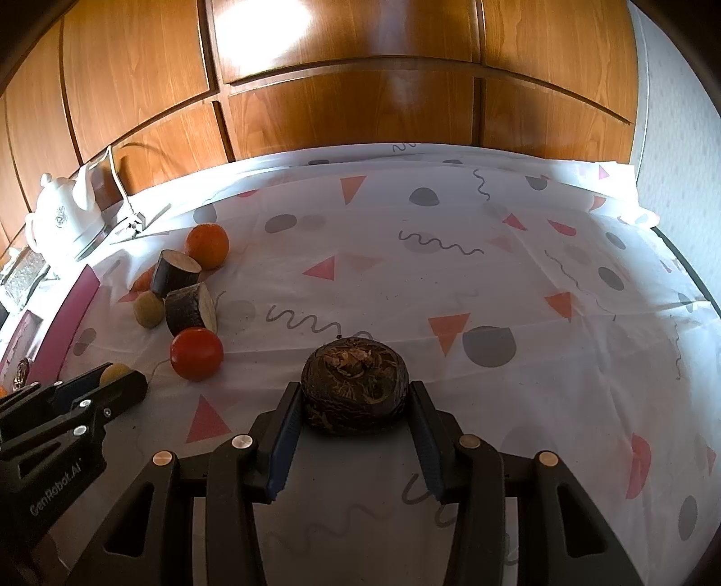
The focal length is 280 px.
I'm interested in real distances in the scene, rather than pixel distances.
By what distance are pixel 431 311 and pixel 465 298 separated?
2.5cm

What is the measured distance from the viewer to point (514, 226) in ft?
0.702

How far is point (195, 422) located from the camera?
0.115m

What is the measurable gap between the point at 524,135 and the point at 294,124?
0.360 meters

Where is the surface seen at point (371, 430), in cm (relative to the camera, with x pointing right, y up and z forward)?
(0.7, -4.6, 10.2)

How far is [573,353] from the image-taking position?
0.396 feet

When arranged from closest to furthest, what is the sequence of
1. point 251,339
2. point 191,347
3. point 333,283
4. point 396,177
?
point 191,347 → point 251,339 → point 333,283 → point 396,177

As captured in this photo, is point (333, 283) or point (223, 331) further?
point (333, 283)

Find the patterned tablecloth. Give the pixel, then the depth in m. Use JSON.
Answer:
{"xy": [496, 280], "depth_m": 0.168}

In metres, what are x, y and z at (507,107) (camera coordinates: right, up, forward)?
(0.232, 0.311, 0.284)

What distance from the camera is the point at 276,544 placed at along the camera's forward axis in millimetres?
75

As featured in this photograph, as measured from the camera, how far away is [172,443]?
105mm

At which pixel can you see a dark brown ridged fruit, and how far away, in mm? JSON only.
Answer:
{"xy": [355, 386], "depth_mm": 105}

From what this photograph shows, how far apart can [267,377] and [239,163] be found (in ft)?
1.182

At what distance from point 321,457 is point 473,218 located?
226 millimetres

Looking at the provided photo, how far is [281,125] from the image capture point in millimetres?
331

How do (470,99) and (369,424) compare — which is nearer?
(369,424)

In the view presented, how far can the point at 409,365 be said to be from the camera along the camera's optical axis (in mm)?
130

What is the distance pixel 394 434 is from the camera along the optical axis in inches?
4.21
